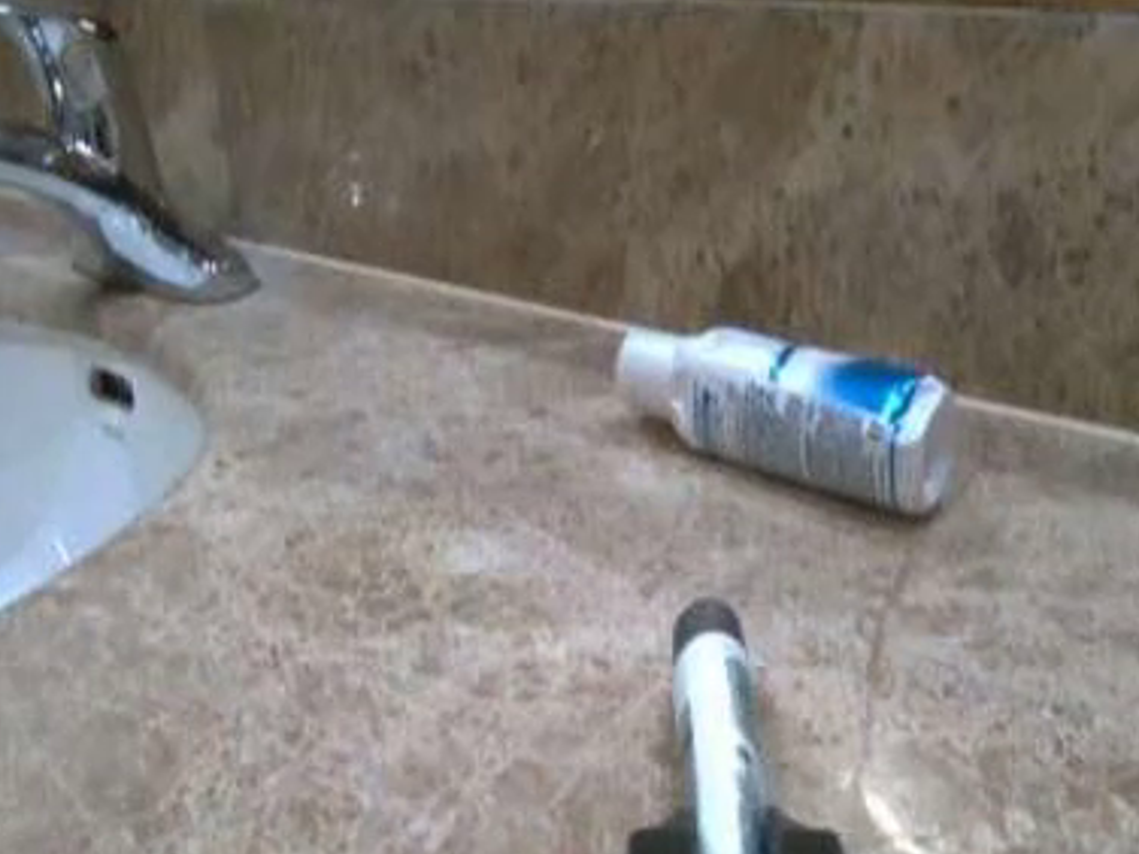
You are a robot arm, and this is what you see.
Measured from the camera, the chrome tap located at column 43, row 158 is 53 centimeters away.
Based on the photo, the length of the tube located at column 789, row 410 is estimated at 14 centimeters.
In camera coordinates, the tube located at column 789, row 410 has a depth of 37 centimeters.
